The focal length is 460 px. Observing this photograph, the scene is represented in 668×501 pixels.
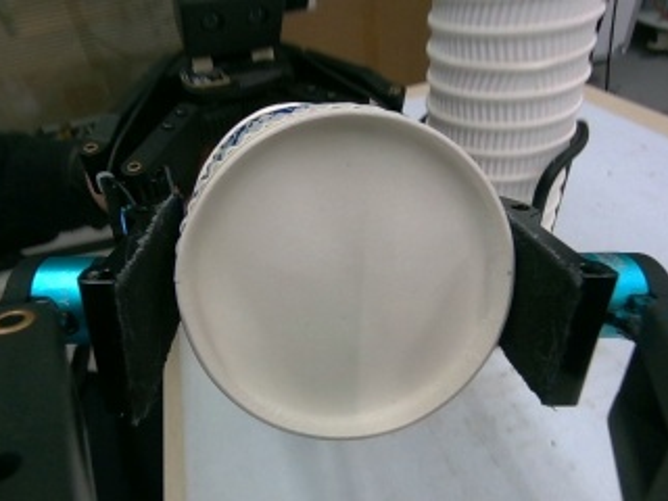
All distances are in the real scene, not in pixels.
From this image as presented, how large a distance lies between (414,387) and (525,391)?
0.22m

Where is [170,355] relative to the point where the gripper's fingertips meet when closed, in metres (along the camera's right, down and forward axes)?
(-0.116, 0.069, 0.203)

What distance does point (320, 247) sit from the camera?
79 millimetres

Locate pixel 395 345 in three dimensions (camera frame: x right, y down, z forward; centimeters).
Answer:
(1.1, 1.8, 8.7)

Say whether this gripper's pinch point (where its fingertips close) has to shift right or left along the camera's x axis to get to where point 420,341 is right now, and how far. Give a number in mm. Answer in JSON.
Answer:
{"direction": "right", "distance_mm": 18}

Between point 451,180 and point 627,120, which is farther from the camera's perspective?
point 627,120

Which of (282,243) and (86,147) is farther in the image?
(86,147)

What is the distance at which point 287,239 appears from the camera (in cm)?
7.8

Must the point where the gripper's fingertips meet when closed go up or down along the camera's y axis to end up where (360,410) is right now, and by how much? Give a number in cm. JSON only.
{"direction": "down", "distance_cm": 2.5}

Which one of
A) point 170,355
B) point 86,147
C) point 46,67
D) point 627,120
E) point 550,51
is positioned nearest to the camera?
point 86,147

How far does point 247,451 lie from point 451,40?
0.795 ft

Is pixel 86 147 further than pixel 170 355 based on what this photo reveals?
No

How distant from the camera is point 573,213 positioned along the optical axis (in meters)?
0.41

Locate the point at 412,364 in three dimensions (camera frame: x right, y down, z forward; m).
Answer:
(0.015, 0.022, 0.088)

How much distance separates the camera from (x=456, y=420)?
0.868 feet

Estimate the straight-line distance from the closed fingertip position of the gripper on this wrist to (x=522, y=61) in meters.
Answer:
0.16

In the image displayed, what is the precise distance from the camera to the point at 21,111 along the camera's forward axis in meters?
2.24

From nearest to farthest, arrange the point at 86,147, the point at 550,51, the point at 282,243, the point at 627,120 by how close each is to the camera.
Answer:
the point at 282,243 → the point at 86,147 → the point at 550,51 → the point at 627,120

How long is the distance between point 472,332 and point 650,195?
0.42m

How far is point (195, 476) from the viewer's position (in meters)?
0.24

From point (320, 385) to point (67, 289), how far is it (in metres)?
0.05

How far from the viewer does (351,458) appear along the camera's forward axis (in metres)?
0.25

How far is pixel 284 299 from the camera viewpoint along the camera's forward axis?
8.2cm

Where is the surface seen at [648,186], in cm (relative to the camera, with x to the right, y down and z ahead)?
(27.8, -5.7, 43.0)

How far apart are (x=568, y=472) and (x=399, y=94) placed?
204mm

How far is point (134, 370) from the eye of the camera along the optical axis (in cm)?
7.4
